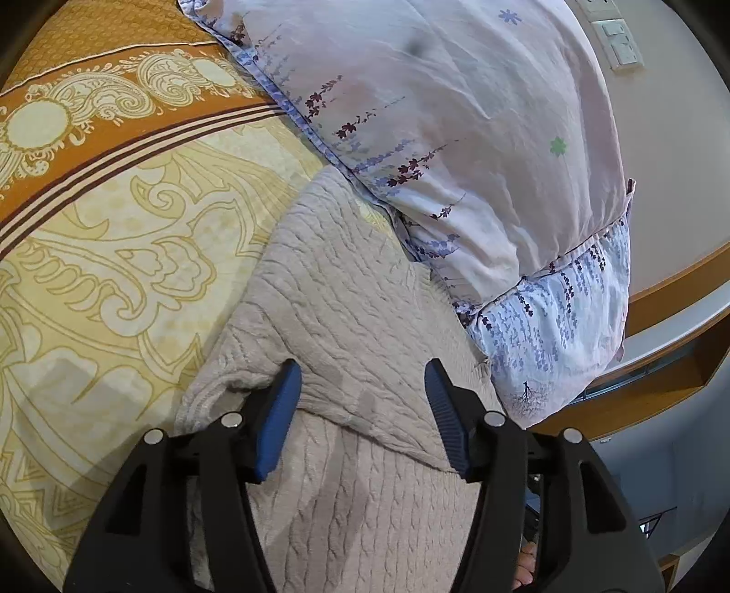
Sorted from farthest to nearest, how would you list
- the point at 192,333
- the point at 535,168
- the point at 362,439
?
the point at 535,168 > the point at 362,439 > the point at 192,333

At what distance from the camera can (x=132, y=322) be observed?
0.242ft

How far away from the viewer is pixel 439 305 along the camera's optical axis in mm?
318

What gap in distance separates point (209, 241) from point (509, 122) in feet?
0.796

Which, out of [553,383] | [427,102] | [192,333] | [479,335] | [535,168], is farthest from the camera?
[553,383]

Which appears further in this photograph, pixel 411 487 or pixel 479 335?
pixel 479 335

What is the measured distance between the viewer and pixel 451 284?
1.041 ft

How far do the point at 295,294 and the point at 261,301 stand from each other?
1.9 centimetres

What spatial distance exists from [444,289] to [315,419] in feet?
0.786

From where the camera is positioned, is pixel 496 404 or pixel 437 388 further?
pixel 496 404

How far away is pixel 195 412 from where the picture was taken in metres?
0.075

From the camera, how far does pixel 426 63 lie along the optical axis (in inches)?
5.99

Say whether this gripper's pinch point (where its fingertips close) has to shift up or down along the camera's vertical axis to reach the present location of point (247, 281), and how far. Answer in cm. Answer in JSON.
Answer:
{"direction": "up", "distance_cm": 4.3}

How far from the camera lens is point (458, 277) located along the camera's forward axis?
0.992 feet

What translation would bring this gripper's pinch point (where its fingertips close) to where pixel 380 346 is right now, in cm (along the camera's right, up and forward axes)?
(1.1, 0.4, 4.9)

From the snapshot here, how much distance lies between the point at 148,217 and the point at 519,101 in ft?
0.891

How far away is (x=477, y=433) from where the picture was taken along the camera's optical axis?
7.4 cm

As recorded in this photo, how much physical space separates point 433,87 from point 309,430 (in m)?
0.242

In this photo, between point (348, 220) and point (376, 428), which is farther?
point (348, 220)

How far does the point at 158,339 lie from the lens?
7.9cm

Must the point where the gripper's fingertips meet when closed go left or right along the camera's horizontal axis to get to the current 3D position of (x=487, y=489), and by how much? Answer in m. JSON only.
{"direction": "right", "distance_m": 0.029}

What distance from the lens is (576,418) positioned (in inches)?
50.86

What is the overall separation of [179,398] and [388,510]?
0.453ft

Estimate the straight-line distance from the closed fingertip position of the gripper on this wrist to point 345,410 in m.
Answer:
0.025

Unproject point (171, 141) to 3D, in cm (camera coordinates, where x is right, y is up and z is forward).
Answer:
(-10.3, 8.4, 10.6)

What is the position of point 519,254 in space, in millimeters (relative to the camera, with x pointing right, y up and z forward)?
(199, 56, 315)

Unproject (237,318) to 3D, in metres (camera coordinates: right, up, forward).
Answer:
(-0.049, -0.008, 0.101)
